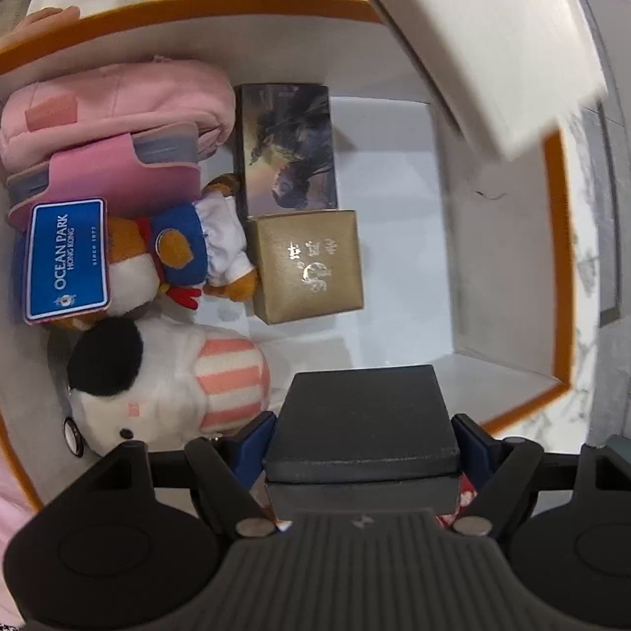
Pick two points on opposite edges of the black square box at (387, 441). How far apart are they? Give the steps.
Actual span ≈ 6.0 cm
Edges: (268, 447), (456, 438)
Apparent span = √((456 − 268)² + (447 − 438)²) = 188 px
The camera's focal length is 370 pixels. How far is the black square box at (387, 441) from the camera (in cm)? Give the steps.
Distance = focal length × actual span ÷ apparent span = 370 × 6.0 ÷ 188 = 11.8 cm
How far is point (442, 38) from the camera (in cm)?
8.1
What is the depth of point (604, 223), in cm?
106.8
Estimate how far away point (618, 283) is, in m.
1.16
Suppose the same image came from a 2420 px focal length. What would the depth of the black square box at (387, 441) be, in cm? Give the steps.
Distance = focal length × actual span ÷ apparent span = 2420 × 6.0 ÷ 188 = 77.2 cm
